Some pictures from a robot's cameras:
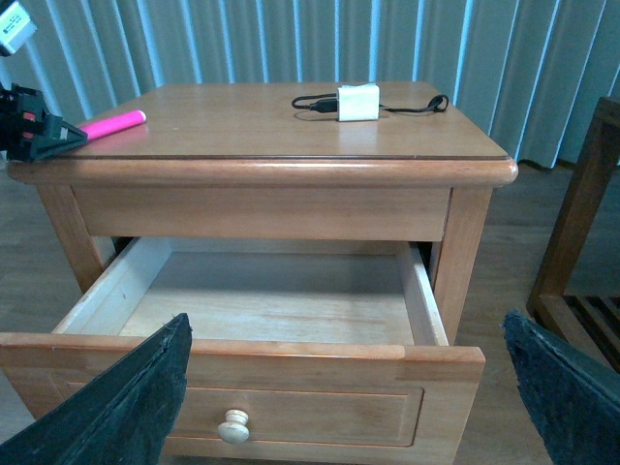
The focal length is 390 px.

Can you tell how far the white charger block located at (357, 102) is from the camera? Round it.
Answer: 17 inches
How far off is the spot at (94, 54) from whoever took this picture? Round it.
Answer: 55 inches
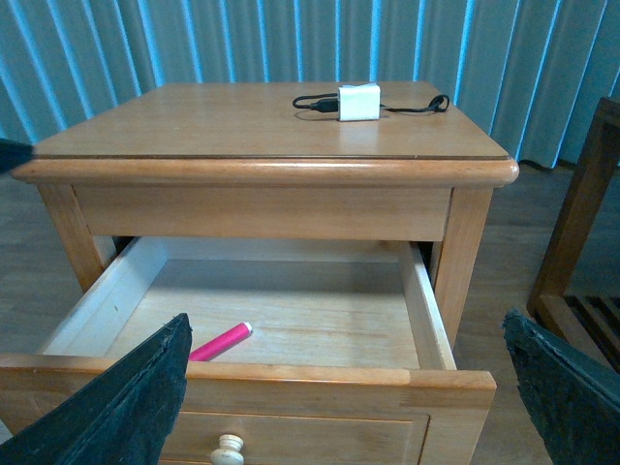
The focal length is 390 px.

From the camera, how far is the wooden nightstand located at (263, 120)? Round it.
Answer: 18 inches
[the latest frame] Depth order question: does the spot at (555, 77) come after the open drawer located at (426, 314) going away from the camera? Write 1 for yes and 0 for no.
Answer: 1
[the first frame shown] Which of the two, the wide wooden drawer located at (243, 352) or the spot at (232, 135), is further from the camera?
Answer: the spot at (232, 135)
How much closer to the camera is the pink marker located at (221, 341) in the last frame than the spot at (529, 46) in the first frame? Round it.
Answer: 37 inches
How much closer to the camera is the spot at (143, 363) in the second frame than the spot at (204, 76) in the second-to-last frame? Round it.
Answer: 55 inches
